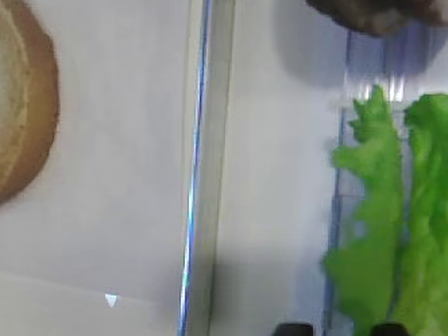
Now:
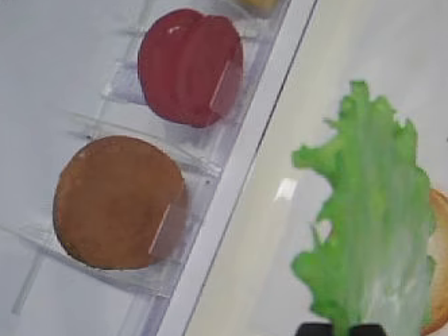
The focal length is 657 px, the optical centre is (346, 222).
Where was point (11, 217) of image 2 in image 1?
out of view
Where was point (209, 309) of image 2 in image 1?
out of view
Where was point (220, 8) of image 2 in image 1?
out of view
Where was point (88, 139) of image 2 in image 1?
out of view
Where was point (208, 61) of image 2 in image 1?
out of view
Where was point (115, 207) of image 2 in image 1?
out of view
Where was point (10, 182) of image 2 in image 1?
out of view
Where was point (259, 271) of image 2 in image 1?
out of view
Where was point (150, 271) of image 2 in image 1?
out of view
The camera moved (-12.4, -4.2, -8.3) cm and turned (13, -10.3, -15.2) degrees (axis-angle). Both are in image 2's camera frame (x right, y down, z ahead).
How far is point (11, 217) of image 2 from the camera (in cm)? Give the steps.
In image 1: out of view, so can't triangulate
Depth by eye ≈ 63.1 cm
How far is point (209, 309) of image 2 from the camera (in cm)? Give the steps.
In image 1: out of view, so can't triangulate
Depth by eye ≈ 44.2 cm
